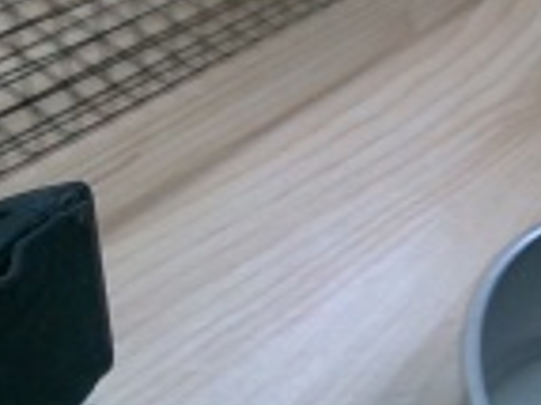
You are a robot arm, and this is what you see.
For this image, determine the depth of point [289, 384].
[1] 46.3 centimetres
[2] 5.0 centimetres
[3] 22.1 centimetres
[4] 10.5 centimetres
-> [3]
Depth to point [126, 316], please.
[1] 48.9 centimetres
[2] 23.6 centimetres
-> [2]
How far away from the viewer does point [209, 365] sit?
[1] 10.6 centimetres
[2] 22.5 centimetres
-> [2]
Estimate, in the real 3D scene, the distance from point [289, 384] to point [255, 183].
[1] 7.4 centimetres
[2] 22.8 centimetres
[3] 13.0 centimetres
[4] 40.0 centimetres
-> [1]
